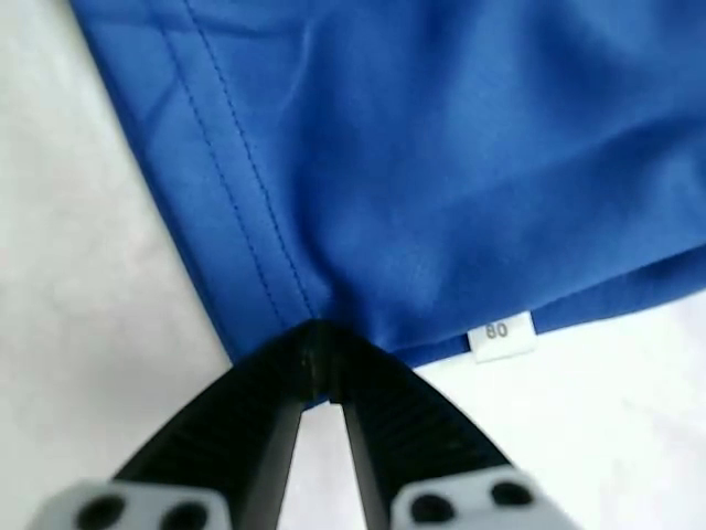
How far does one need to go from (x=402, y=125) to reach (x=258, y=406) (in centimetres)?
6.5

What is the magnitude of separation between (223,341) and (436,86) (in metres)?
0.077

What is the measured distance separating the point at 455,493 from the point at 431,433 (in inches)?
0.60

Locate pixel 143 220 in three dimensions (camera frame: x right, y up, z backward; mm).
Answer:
(-49, 10, -118)

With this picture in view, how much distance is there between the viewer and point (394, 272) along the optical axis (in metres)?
0.112

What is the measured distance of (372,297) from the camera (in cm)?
11.3

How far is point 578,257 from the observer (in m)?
0.106

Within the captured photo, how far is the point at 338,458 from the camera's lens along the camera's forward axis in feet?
0.424

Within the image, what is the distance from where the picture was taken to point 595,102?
10.2cm

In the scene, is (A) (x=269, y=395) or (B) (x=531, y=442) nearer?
(A) (x=269, y=395)

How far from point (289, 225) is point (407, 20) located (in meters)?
0.050

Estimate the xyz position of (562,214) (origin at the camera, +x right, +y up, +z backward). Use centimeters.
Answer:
(4.5, 1.1, -10.8)

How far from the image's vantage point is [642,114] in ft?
0.333

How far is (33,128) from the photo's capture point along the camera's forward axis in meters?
0.115

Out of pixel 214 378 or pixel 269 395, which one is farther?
pixel 214 378

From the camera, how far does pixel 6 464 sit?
14.1cm

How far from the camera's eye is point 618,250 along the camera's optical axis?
0.346 feet

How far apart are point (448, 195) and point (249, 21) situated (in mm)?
56

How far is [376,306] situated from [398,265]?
0.035 ft

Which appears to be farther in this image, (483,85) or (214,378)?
(214,378)

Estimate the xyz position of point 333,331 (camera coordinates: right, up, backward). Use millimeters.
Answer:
(-4, -16, -116)
